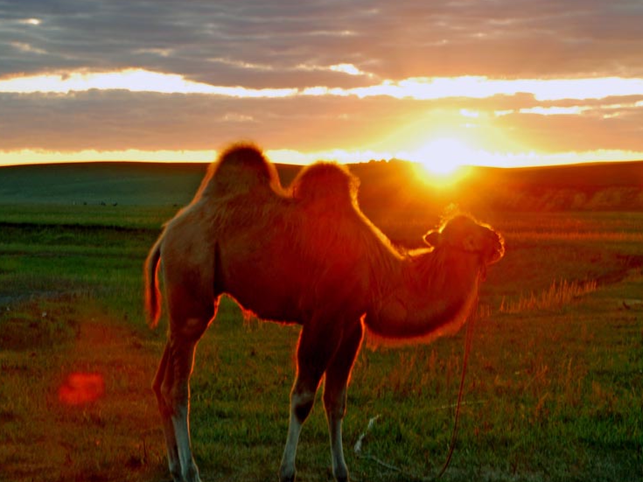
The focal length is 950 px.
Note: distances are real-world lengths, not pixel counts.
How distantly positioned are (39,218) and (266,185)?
63974 mm

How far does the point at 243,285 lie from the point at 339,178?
133cm

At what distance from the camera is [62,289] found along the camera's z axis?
90.3ft

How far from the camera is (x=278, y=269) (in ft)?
27.9

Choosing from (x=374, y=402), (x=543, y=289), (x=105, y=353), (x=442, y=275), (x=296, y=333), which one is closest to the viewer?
(x=442, y=275)

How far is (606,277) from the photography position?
116 ft

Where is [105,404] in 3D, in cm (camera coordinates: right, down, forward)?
(-276, 209, 1209)

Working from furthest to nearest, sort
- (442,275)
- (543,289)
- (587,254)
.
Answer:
(587,254)
(543,289)
(442,275)

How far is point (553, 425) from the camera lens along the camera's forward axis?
36.8 ft

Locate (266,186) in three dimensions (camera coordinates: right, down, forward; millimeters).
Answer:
(-523, -514, 8997)

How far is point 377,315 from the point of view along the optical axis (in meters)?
8.53

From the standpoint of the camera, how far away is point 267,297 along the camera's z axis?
860cm

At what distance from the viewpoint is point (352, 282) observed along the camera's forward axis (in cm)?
839

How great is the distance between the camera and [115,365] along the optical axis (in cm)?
1527

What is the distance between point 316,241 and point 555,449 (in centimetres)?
384

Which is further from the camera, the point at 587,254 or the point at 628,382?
the point at 587,254

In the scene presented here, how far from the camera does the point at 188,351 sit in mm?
8642

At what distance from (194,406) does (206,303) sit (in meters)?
3.97

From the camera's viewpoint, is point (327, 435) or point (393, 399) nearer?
point (327, 435)

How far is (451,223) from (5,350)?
11.7 m

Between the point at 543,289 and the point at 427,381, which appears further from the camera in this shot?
the point at 543,289

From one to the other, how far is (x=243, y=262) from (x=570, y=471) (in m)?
3.95

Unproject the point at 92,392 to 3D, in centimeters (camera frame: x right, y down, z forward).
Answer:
(-315, 208, 1298)
